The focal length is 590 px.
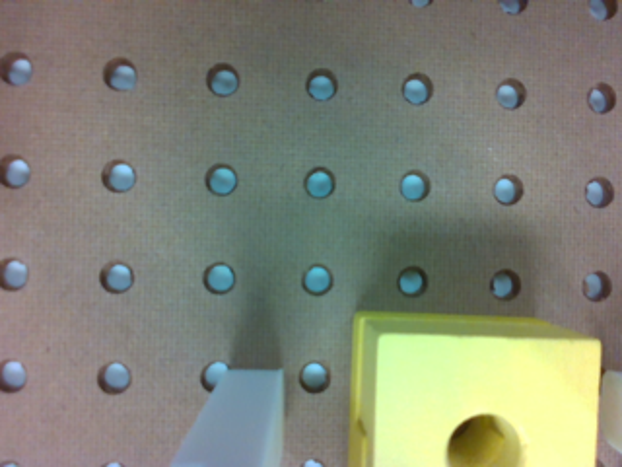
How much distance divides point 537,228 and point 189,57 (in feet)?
0.334

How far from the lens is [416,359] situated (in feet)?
0.416

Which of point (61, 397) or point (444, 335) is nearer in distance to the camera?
point (444, 335)

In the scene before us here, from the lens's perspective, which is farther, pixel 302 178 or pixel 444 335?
pixel 302 178

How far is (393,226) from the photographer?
15.7 cm

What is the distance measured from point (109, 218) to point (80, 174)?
0.043 feet

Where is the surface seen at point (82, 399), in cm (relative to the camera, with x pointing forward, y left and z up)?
(15.1, 5.8, -4.2)

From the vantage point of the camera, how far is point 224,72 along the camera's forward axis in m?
0.156

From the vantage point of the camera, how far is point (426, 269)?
0.519 feet

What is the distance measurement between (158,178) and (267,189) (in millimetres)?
28

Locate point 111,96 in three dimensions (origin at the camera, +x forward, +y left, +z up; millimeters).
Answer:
(151, 50, 34)

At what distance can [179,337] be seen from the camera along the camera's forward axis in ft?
0.501

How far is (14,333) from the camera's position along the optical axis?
0.149 metres

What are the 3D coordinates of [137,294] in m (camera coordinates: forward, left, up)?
(0.152, 0.044, -0.016)

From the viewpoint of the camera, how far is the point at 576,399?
0.428 feet

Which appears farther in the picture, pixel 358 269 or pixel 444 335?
pixel 358 269

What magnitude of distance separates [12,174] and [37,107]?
1.8 centimetres

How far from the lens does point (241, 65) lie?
154mm

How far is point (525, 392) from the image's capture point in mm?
129

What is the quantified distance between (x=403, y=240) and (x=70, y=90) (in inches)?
3.64

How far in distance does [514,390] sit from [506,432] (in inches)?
0.54
